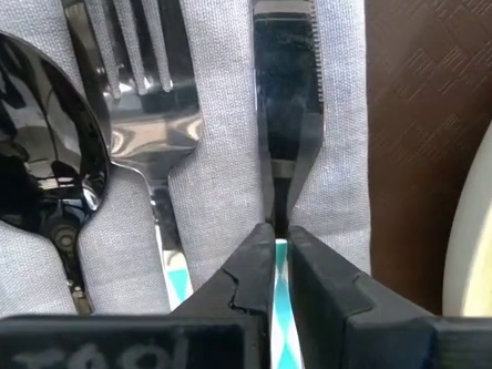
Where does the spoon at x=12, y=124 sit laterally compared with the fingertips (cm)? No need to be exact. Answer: 6 cm to the left, more or less.
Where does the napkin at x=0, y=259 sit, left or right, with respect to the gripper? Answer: I'd say left.
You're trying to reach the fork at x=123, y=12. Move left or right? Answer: Going by the photo, left.
